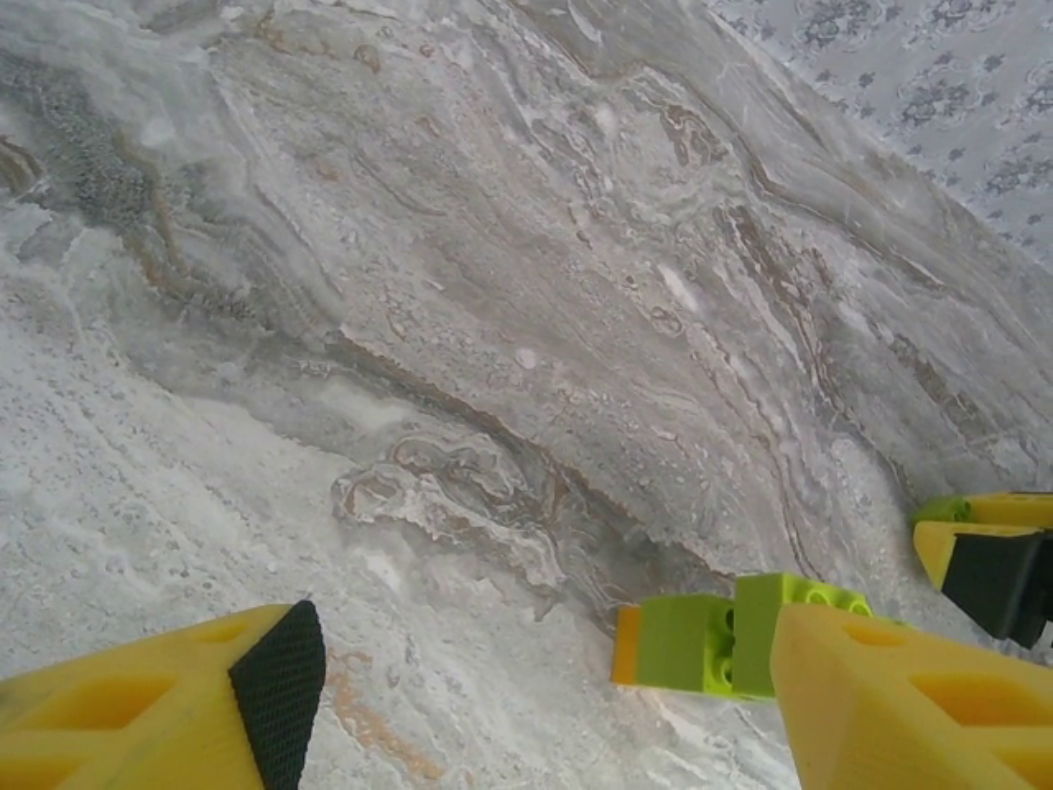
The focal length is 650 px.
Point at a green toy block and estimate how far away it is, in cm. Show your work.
Position in the image: (685, 629)
Edge pixels: (685, 596), (685, 690)
Span in the image = 690 − 596 = 94 px
Real span ≈ 3.1 cm
Distance from the camera = focal length × real span ÷ span in the image = 650 × 3.1 ÷ 94 = 21.4 cm
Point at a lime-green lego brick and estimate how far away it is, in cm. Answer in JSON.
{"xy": [945, 509], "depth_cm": 39.5}
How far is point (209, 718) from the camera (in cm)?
6.5
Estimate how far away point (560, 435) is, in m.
0.300
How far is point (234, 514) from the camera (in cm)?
22.7
